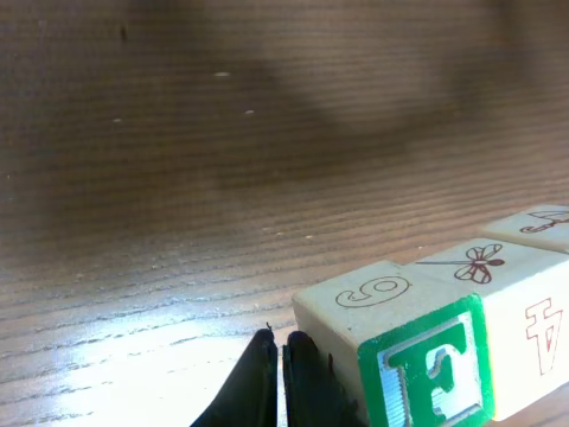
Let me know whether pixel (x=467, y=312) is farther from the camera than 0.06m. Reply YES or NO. YES
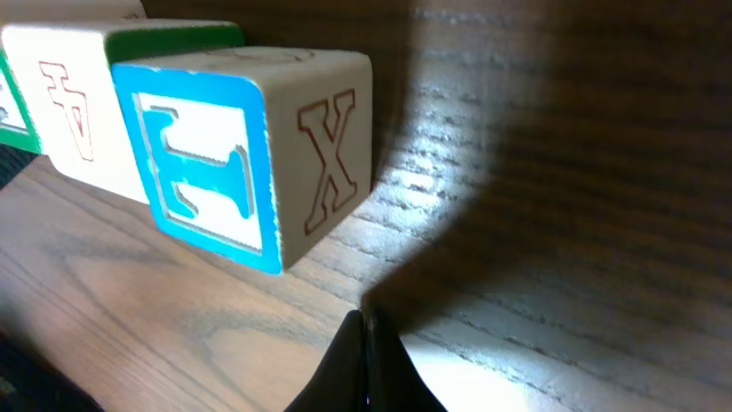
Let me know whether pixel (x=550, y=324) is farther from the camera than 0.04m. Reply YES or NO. YES
